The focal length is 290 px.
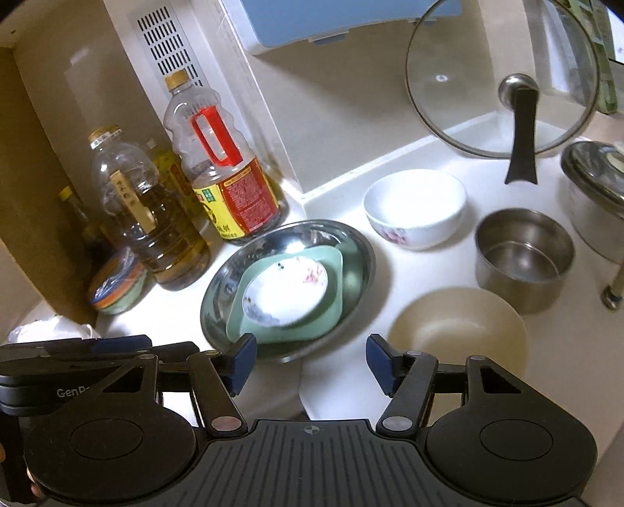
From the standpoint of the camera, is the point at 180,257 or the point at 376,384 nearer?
the point at 376,384

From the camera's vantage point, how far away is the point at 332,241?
0.36 metres

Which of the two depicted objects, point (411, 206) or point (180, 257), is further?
point (180, 257)

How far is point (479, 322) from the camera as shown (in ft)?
0.76

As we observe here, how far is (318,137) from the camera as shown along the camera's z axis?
36.1 cm

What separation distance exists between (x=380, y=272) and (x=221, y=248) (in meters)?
0.29

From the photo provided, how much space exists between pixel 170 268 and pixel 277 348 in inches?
9.70

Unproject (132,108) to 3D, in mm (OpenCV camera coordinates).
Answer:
(-394, -360, 484)

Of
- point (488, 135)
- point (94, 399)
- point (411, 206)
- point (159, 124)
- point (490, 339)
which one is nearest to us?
point (94, 399)

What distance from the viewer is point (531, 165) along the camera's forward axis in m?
0.32

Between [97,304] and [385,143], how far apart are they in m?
0.55

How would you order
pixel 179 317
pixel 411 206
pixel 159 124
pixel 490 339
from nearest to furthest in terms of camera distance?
pixel 490 339, pixel 411 206, pixel 179 317, pixel 159 124

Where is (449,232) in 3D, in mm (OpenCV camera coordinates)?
(148, -40, 284)

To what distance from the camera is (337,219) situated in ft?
1.39

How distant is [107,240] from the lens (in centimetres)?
53.1

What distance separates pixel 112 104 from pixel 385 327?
694mm

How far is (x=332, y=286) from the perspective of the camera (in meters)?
0.32

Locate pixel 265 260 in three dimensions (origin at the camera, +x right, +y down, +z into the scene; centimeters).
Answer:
(-6.0, -1.4, 38.9)

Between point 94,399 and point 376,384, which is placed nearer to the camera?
point 94,399

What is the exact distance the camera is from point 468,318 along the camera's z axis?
0.780ft

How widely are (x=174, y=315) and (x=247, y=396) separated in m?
0.20

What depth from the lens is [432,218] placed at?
1.122 feet

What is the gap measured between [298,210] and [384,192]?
0.14 m
